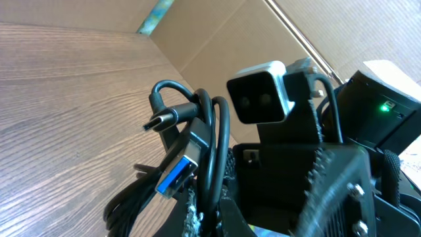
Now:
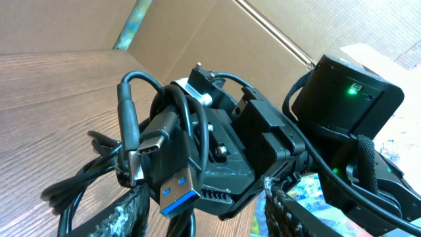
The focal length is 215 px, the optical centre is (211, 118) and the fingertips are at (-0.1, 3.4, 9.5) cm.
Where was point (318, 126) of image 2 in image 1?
[347, 138]
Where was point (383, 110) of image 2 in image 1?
[412, 129]
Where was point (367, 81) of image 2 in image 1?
[400, 100]
